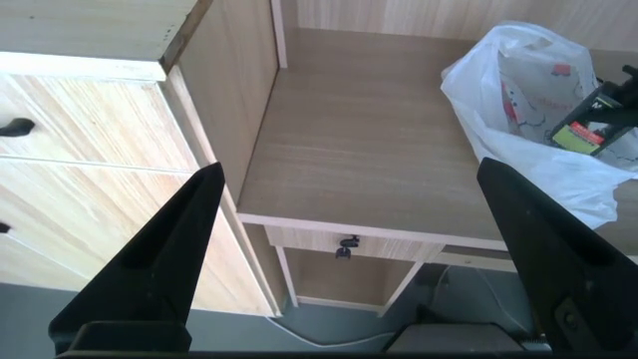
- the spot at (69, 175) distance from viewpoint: 40 centimeters
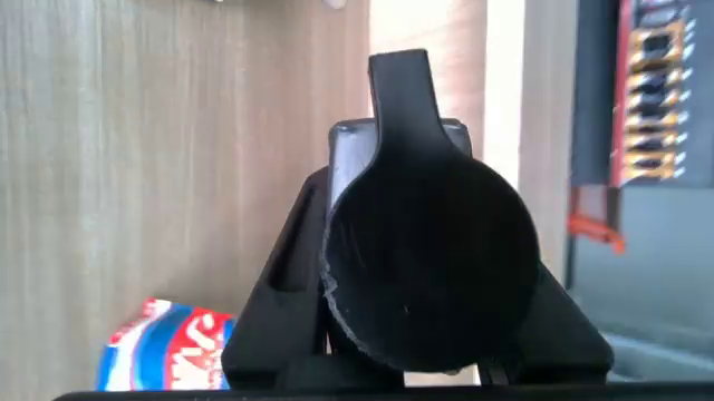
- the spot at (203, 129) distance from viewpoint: 35 centimeters
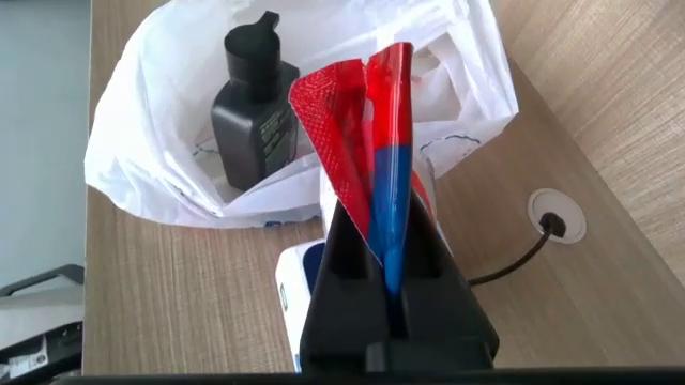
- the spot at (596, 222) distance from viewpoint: 34 centimeters
